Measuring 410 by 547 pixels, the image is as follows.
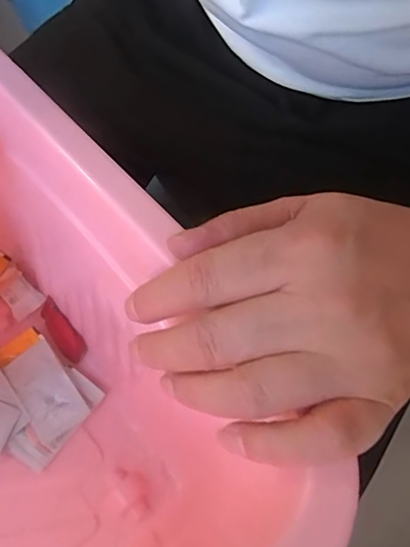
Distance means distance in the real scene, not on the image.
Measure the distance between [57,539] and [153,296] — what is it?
0.315m

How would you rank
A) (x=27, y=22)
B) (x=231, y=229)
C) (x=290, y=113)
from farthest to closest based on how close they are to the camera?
(x=27, y=22) > (x=290, y=113) > (x=231, y=229)

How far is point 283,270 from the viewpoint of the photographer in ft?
0.549

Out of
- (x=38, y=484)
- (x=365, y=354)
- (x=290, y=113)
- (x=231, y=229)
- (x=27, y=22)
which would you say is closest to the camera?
(x=365, y=354)

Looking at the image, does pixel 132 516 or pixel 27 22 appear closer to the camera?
pixel 132 516

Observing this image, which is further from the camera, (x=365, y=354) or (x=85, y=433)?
(x=85, y=433)

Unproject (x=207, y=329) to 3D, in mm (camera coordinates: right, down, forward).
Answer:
(1, 20, 170)

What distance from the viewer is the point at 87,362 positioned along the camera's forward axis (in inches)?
18.08

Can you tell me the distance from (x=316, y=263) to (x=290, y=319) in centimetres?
2.1

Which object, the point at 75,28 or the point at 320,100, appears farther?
the point at 75,28

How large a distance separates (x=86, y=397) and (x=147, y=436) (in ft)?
0.218

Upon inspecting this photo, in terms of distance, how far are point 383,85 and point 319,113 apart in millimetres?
51

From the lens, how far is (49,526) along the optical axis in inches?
15.74

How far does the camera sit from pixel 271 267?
0.168 m

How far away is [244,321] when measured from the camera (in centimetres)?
16.9

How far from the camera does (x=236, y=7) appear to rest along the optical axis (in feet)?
0.984

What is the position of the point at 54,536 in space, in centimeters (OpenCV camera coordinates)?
(-12.7, 22.0, 39.7)

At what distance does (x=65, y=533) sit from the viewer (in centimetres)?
39.9

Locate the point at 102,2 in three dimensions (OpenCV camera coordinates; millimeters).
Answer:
(-97, -257, 441)

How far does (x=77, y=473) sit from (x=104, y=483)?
0.025m

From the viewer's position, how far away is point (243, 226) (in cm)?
19.1

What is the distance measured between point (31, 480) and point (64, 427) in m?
0.055

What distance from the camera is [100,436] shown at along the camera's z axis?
0.438 m
